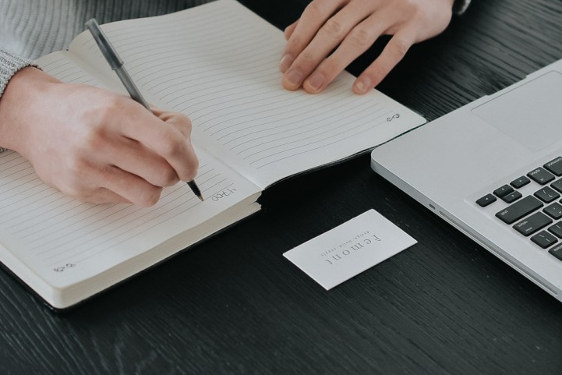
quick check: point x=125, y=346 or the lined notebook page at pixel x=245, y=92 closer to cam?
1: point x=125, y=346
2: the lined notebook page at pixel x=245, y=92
1
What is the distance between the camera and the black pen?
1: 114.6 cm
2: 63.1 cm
1
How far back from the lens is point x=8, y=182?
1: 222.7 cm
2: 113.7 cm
2
